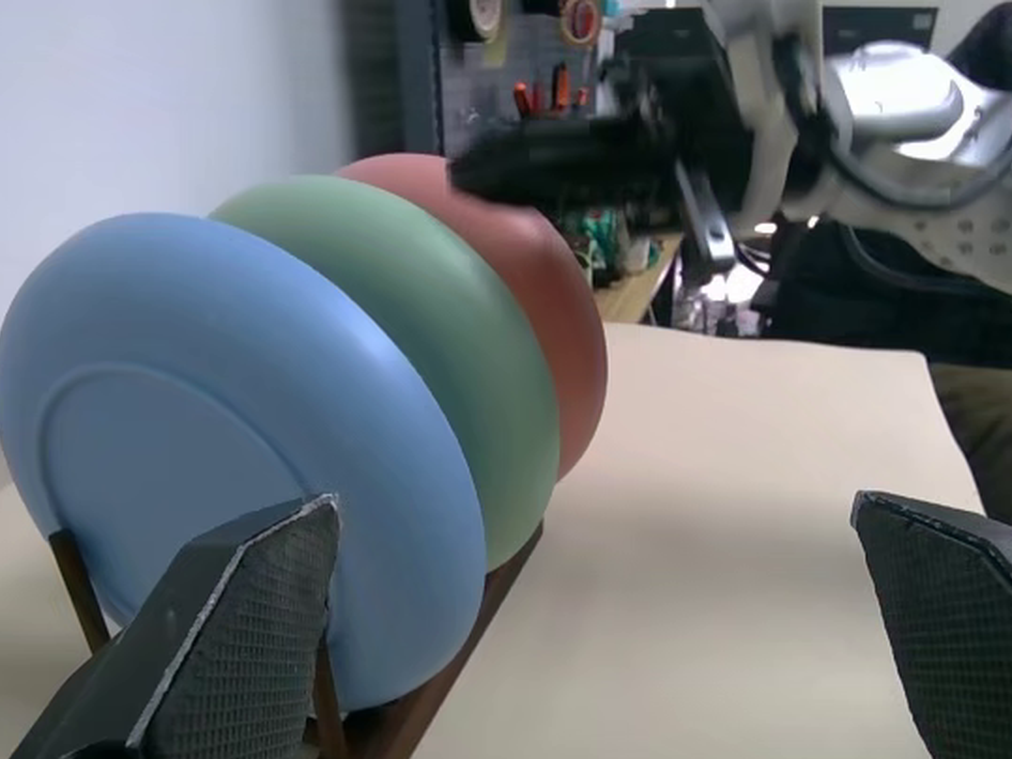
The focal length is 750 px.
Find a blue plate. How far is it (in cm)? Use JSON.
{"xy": [188, 384], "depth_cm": 20.5}
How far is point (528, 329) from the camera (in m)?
0.269
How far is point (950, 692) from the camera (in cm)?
8.0
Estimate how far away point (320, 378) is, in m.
0.196
